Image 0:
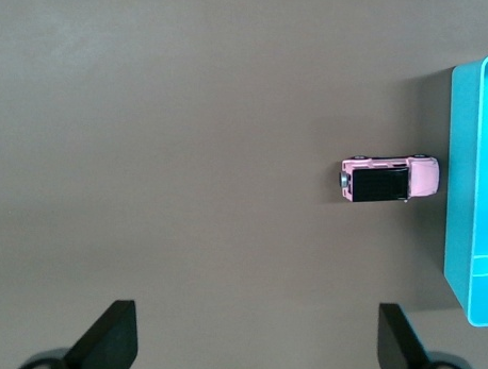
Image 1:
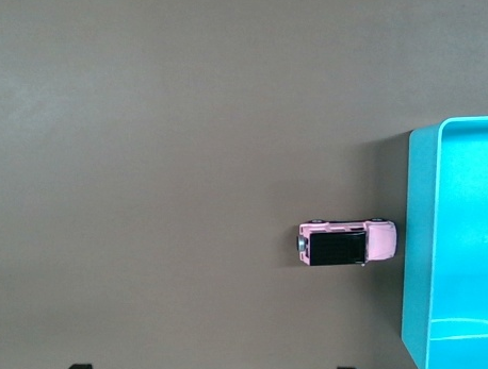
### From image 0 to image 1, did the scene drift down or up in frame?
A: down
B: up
A

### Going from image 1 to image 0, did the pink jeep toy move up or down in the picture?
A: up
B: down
A

